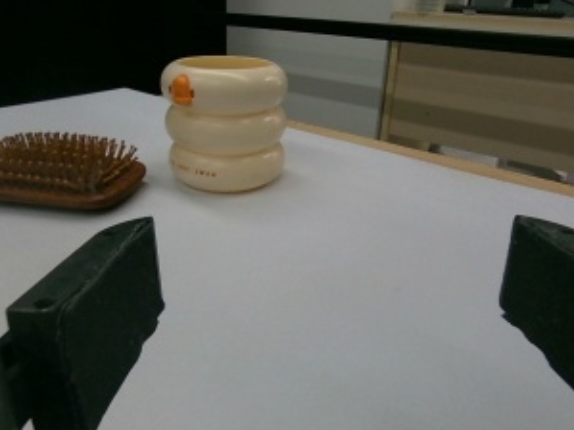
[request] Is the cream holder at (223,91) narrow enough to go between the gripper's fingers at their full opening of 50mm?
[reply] no
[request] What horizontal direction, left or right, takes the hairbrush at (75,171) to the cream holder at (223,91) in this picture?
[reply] right
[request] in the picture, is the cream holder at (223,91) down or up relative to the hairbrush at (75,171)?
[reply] up
